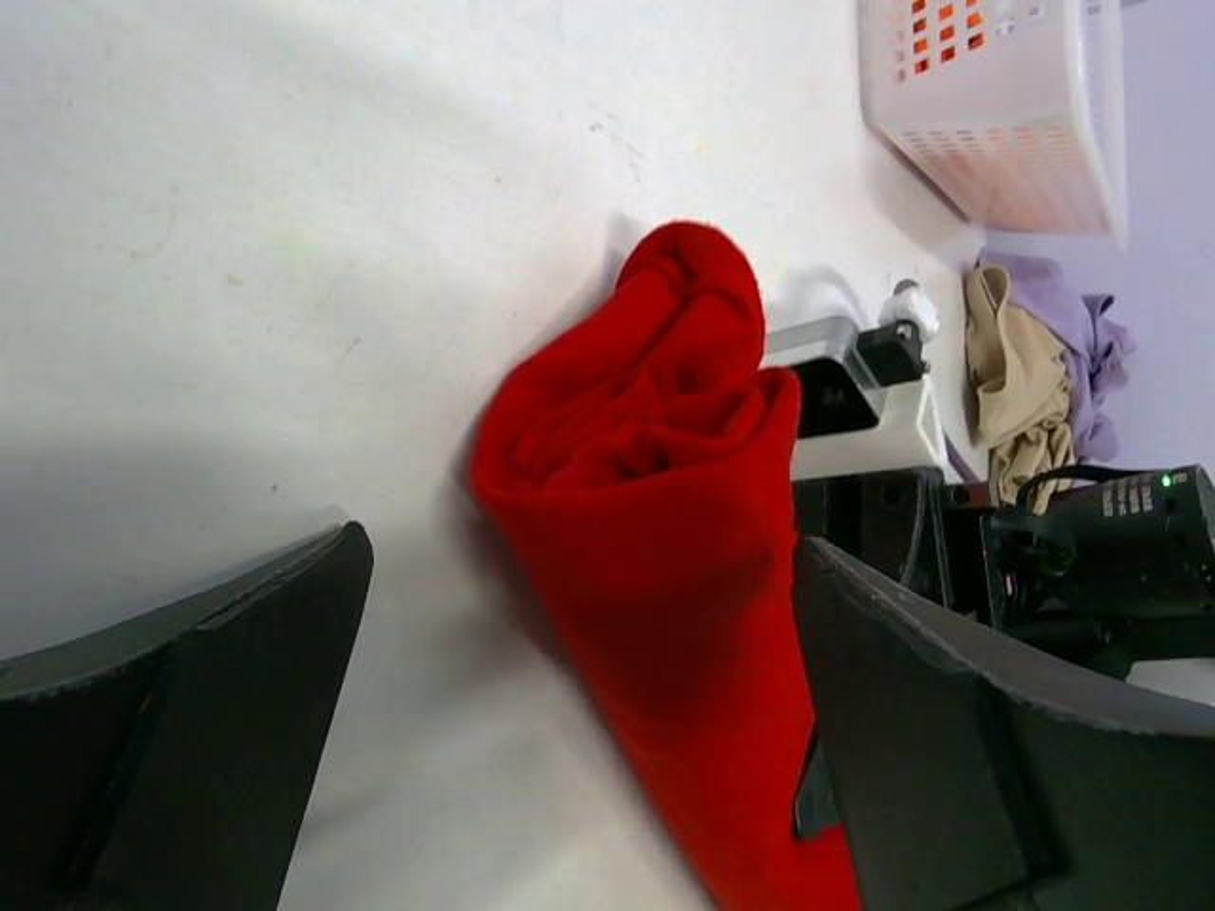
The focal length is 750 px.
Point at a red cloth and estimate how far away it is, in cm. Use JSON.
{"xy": [635, 446], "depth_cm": 16.8}
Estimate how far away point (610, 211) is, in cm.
22.5
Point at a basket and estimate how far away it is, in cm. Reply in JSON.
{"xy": [997, 93], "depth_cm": 35.3}
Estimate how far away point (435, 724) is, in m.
0.169
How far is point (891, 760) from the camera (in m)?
0.096
